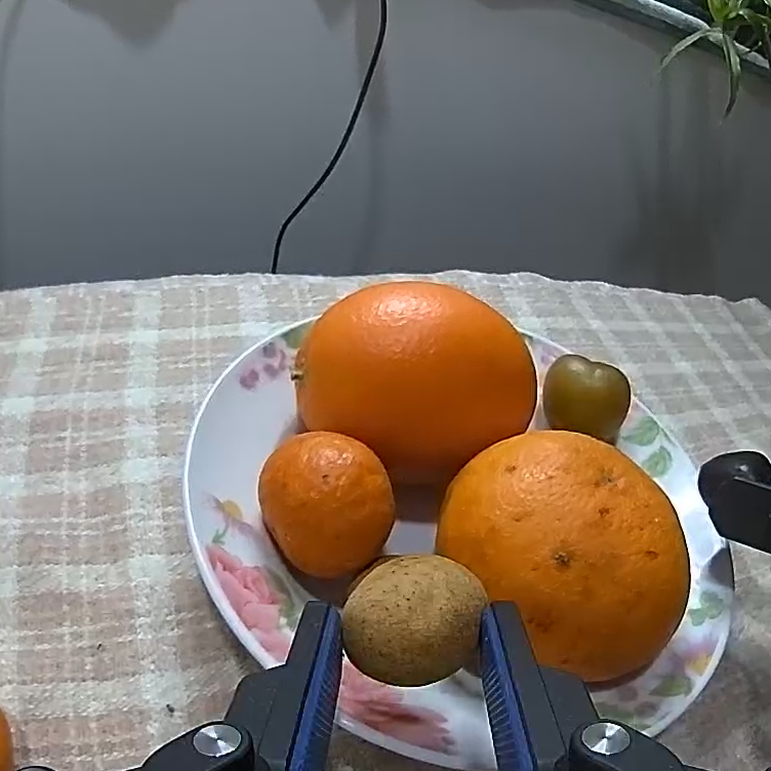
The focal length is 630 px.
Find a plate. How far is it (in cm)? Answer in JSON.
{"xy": [219, 515], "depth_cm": 16.2}
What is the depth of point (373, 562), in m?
0.17
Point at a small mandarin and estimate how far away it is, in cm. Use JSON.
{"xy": [327, 502], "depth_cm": 15.4}
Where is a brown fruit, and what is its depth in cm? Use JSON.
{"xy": [414, 618], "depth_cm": 11.3}
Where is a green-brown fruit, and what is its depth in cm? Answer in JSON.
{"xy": [585, 395], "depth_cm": 21.6}
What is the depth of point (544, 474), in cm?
15.5
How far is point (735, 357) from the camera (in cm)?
37.4
